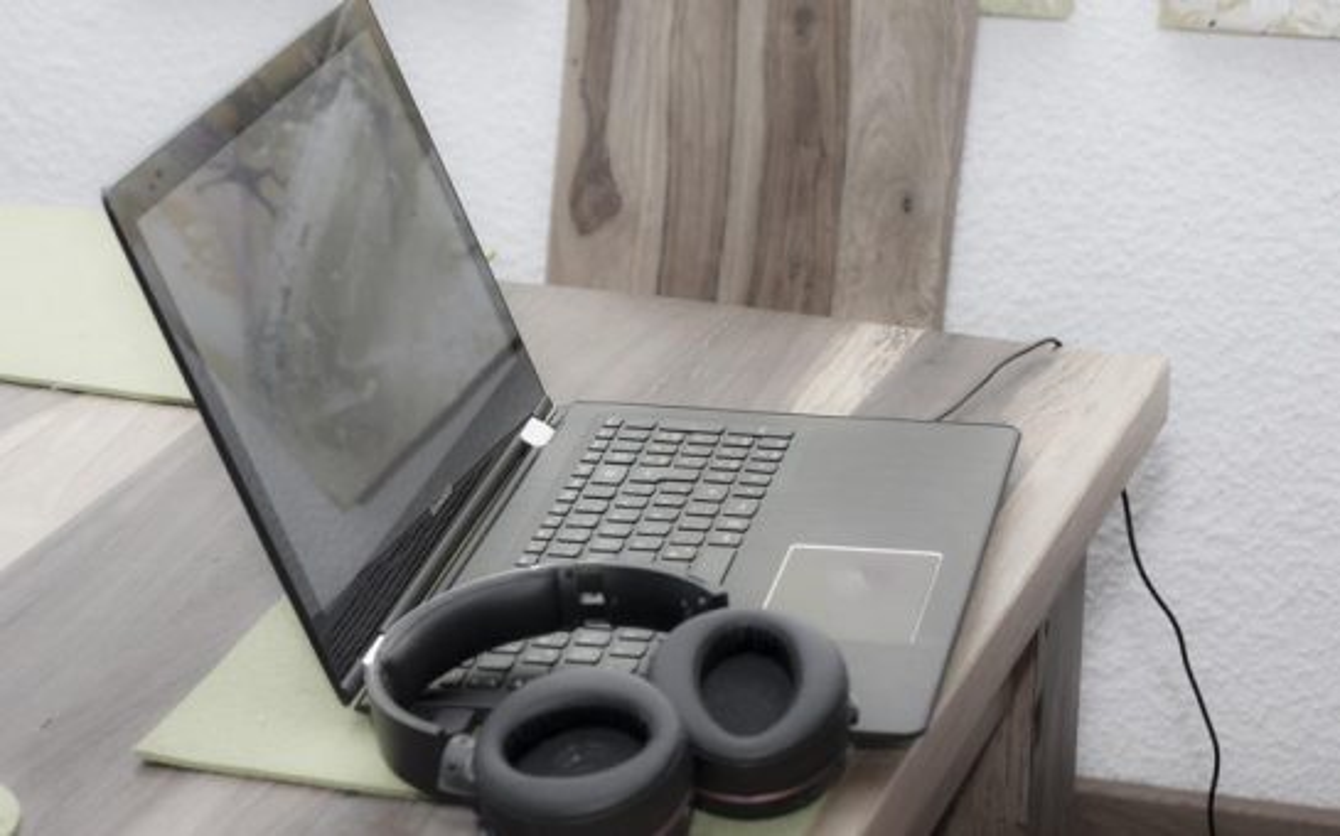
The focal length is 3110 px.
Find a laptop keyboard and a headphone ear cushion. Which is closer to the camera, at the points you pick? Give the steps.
Laptop keyboard: pixel (640, 527), depth ≈ 160.5 cm
Headphone ear cushion: pixel (758, 709), depth ≈ 139.2 cm
Compare the depths: 139.2 < 160.5
Closer to the camera: headphone ear cushion
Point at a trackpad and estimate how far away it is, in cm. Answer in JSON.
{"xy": [856, 591], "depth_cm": 152.3}
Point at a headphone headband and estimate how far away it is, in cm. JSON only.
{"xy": [502, 625], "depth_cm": 146.7}
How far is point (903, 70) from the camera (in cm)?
203.5
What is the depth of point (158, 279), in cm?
141.6
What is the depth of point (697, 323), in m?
1.903
